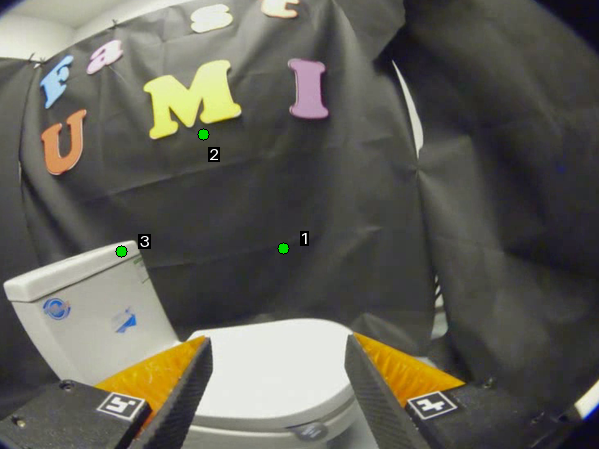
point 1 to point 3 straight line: 68.4 centimeters
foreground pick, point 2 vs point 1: Point 2
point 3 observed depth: 52.4 centimeters
